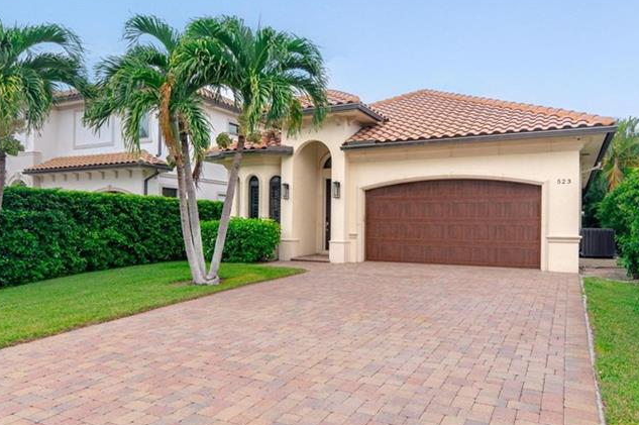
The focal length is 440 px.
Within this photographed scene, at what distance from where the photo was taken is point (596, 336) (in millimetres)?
5917

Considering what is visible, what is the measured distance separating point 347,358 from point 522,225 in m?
9.83

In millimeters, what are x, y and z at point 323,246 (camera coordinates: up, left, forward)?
(-1370, -180, 17610)

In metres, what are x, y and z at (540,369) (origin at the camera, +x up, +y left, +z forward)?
(-1.71, -2.40, 4.75)

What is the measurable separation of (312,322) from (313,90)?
5.70 metres

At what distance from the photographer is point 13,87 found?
8.27m

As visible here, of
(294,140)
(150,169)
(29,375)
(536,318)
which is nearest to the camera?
(29,375)

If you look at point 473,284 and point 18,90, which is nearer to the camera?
point 18,90

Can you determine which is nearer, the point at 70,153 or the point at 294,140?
the point at 294,140

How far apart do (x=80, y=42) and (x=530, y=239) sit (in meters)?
12.6

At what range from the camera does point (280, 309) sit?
7.76m

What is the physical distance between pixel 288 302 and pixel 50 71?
689cm

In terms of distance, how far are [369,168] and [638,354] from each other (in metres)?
10.6

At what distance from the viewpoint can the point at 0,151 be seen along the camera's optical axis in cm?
903

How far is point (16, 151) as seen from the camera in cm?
895

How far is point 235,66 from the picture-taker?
31.2 feet

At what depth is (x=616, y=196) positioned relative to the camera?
14588mm

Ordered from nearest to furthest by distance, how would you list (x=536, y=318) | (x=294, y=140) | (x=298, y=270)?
1. (x=536, y=318)
2. (x=298, y=270)
3. (x=294, y=140)

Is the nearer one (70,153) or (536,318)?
(536,318)

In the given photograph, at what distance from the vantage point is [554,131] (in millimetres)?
11921

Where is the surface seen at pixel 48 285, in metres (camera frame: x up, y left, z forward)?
(-1.74, 6.43, 10.68)

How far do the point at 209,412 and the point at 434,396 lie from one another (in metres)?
2.02

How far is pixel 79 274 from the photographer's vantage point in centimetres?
1252
